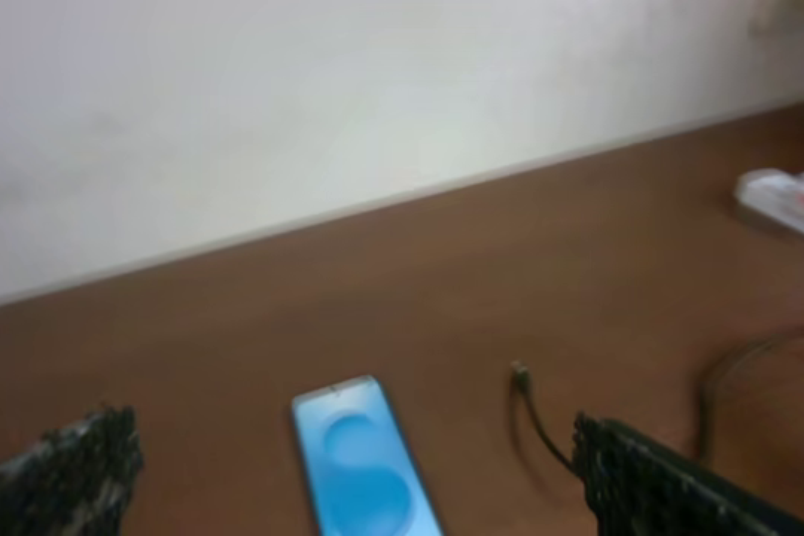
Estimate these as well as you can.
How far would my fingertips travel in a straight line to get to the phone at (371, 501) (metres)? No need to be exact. 0.26 m
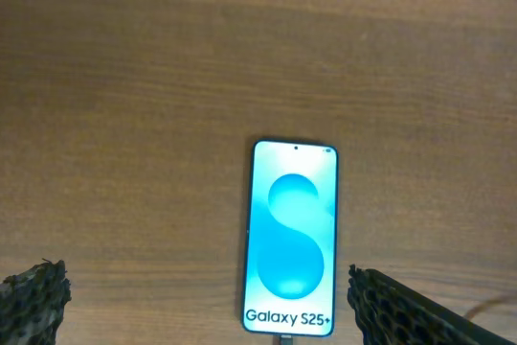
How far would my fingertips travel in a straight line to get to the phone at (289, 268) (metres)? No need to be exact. 0.18 m
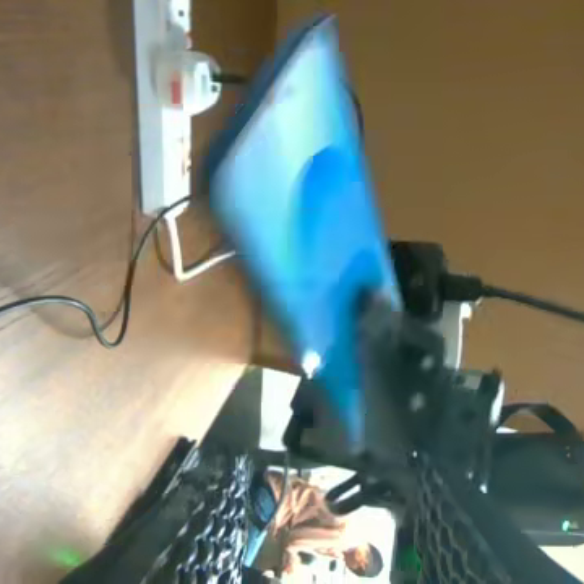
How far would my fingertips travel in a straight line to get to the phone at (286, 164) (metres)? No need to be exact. 0.08 m
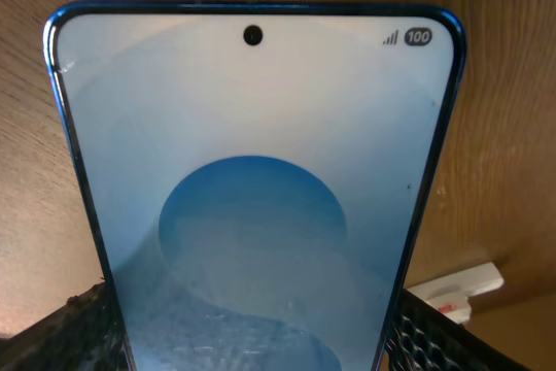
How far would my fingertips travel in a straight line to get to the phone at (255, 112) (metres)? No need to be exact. 0.06 m
